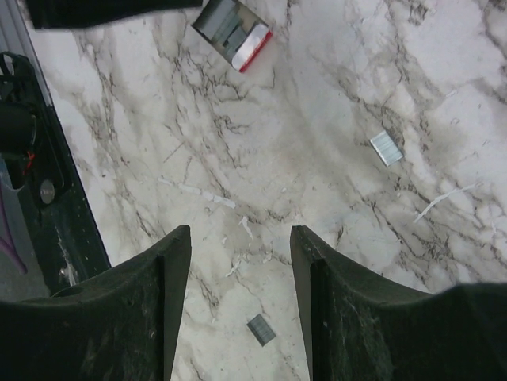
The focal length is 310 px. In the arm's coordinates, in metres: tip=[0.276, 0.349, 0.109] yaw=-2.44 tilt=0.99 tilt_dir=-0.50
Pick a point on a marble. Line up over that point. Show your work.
Marble: at (180, 139)
Spot straight below the gripper: (303, 217)
Error right in the image ~ -0.119 m
Error up in the image ~ 0.069 m
Image right, in the arm's axes = (cos(yaw), sin(yaw)) = (cos(-2.44), sin(-2.44)) = (-0.764, -0.645)
Image up, in the arm's axes = (-sin(yaw), cos(yaw)) = (0.645, -0.764)
Move = error right * image right + error up * image up = -0.119 * (-0.764, -0.645) + 0.069 * (0.645, -0.764) = (0.135, 0.024) m
New position = tip + move = (0.276, 0.349) + (0.135, 0.024) = (0.411, 0.373) m
Length of the move = sqrt(0.135**2 + 0.024**2) = 0.137 m
Already lined up (within 0.02 m)? 0.137 >= 0.02, so no
